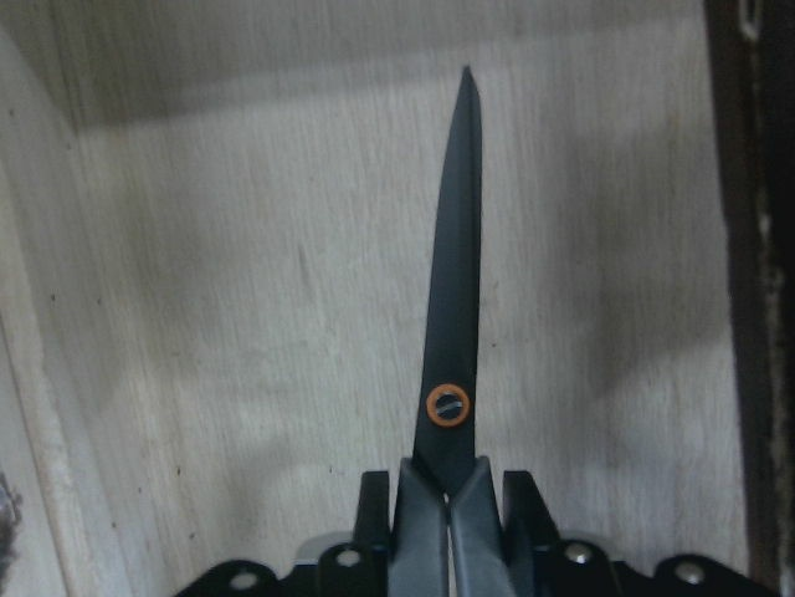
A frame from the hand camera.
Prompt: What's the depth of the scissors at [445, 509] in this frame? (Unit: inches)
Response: 5.4 inches

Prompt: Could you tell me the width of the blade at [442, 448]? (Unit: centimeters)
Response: 1.2 centimeters

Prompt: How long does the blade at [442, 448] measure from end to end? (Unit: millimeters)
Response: 95 millimeters

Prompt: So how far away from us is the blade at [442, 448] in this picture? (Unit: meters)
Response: 0.139 meters

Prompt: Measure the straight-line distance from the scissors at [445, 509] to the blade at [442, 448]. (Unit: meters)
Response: 0.014 meters

